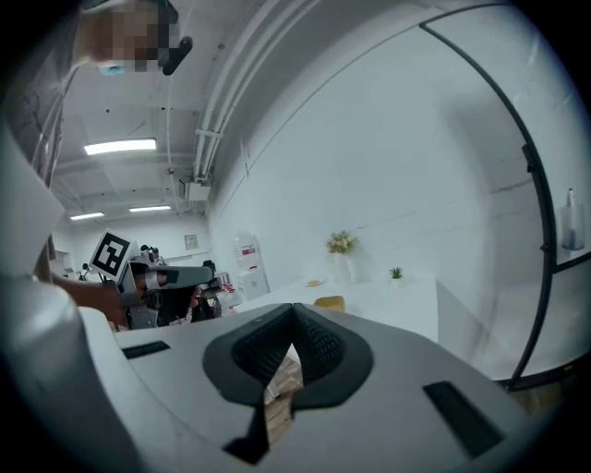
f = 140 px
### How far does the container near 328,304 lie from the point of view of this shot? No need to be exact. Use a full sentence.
The container near 328,304 appears at a camera distance of 53 cm.

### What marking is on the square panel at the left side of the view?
A black-and-white blocky square marker

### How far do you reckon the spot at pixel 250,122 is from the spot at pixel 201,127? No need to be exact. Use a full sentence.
distance from the spot at pixel 250,122 to the spot at pixel 201,127 is roughly 71 cm

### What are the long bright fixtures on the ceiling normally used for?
They are used to light up the room.

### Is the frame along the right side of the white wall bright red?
No, the frame is black.

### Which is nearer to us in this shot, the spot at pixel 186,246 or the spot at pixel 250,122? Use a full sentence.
Of the spot at pixel 186,246 and the spot at pixel 250,122, the one in front from the camera's view is the spot at pixel 250,122.

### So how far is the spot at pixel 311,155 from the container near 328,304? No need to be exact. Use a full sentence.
The segment joining the spot at pixel 311,155 and the container near 328,304 has a length of 98 cm.

